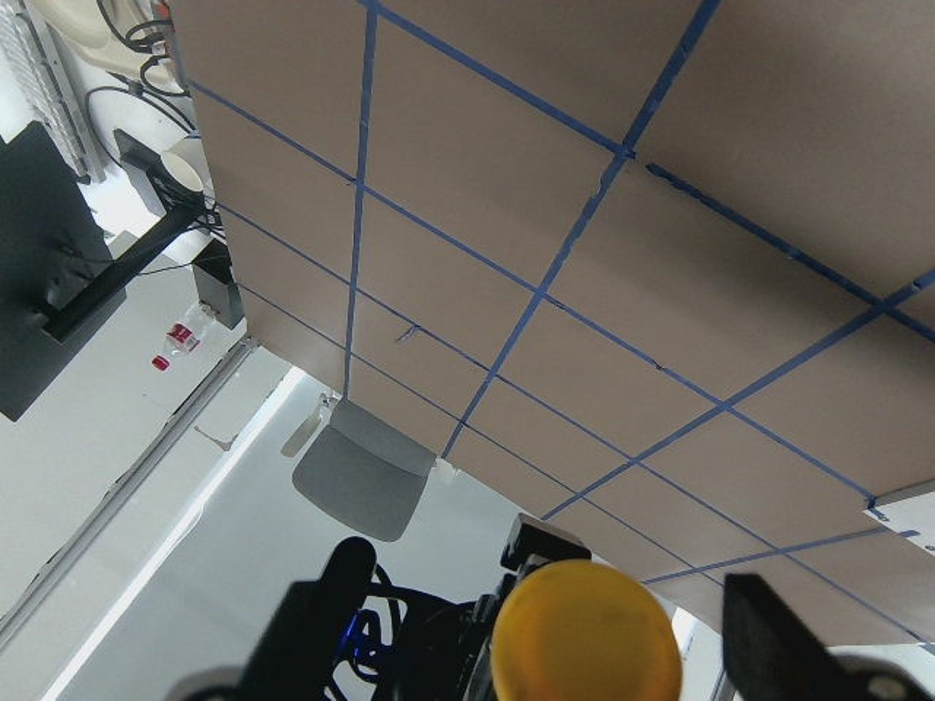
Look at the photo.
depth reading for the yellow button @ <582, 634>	13.8 centimetres.
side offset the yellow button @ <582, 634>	Right: 1.1 centimetres.
